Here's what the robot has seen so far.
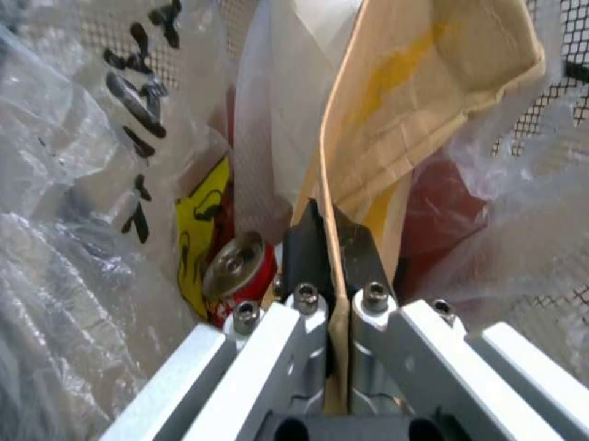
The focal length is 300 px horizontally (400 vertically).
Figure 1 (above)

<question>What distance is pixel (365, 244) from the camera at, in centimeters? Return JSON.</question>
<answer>{"result_cm": 11.6}</answer>
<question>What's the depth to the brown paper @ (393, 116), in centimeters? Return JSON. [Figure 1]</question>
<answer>{"result_cm": 16.0}</answer>
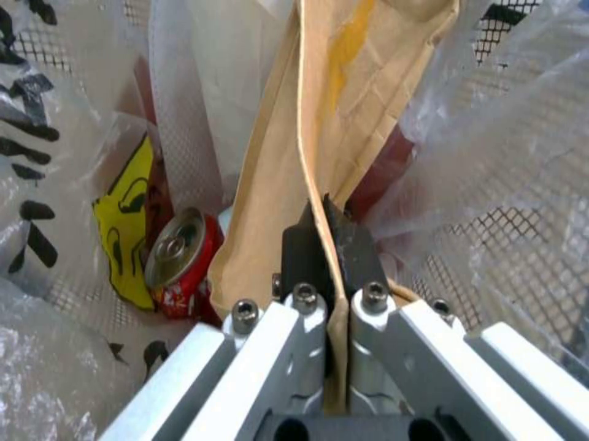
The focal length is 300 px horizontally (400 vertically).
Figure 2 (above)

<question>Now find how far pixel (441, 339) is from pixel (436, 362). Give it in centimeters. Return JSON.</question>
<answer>{"result_cm": 0.5}</answer>
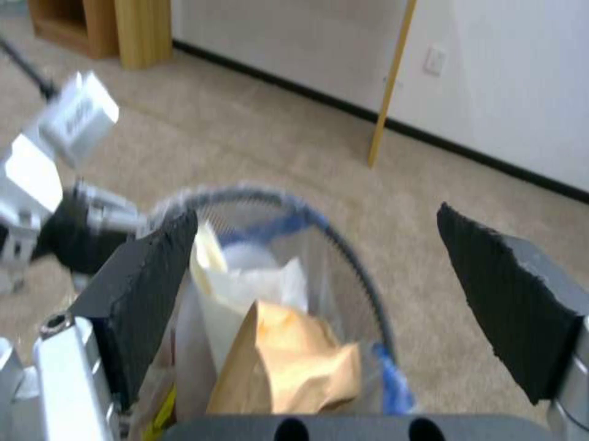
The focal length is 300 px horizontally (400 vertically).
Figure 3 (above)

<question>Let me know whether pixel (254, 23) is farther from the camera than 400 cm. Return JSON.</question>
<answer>{"result": false}</answer>
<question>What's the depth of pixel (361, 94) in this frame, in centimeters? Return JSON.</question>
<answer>{"result_cm": 175.0}</answer>
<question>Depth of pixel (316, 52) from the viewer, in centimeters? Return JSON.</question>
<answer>{"result_cm": 174.9}</answer>
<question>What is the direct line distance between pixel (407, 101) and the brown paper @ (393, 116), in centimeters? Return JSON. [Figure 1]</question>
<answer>{"result_cm": 0.9}</answer>
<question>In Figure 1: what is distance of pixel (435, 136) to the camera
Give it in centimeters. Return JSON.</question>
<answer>{"result_cm": 15.6}</answer>
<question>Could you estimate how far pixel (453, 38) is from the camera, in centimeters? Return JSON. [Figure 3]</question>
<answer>{"result_cm": 153.2}</answer>
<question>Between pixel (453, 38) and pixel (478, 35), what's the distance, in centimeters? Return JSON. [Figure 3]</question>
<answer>{"result_cm": 11.6}</answer>
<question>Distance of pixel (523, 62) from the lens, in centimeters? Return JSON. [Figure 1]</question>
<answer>{"result_cm": 13.5}</answer>
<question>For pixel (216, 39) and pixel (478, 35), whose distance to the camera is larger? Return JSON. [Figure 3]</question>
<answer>{"result": "pixel (216, 39)"}</answer>
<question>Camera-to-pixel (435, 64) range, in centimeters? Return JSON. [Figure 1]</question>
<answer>{"result_cm": 15.1}</answer>
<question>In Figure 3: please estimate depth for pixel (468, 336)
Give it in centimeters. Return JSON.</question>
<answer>{"result_cm": 84.8}</answer>
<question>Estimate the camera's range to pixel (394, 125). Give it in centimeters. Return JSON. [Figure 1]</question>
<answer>{"result_cm": 16.0}</answer>
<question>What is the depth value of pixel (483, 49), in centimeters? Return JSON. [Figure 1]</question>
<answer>{"result_cm": 14.1}</answer>
